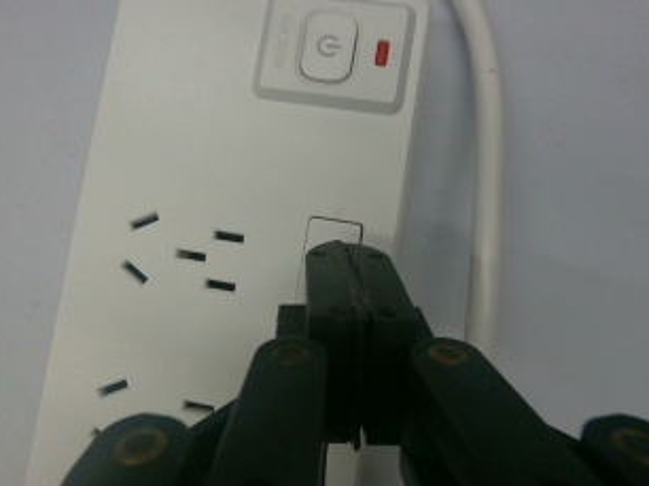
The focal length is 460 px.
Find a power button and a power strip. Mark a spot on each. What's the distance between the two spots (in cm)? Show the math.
Power button: at (329, 39), depth: about 11.7 cm
Power strip: at (249, 160), depth: about 12.0 cm
Offset across the image: about 3.7 cm
Depth offset = 12.0 - 11.7 = 0.3 cm
Total distance = sqrt(offset across the image^2 + depth offset^2) = sqrt(3.7^2 + 0.3^2) = 3.7 cm
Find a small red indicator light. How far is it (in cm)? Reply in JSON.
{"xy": [382, 49], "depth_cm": 11.5}
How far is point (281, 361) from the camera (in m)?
0.070
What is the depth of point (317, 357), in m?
0.070
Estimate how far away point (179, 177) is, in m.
0.121
